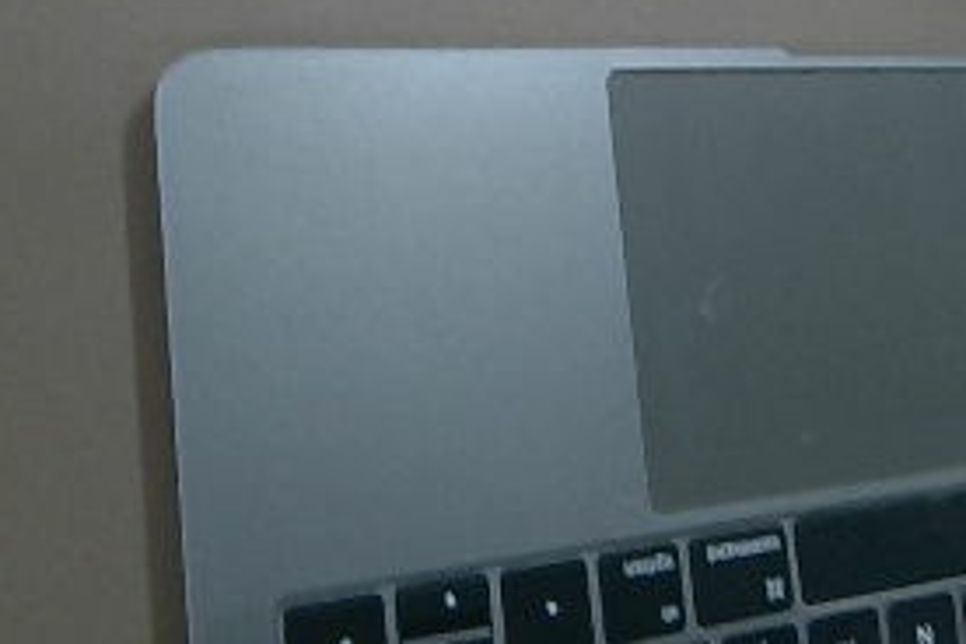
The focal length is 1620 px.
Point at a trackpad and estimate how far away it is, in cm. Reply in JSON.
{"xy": [880, 271], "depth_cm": 33.8}
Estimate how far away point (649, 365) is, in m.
0.308
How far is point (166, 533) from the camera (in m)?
0.269
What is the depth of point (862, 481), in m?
0.328
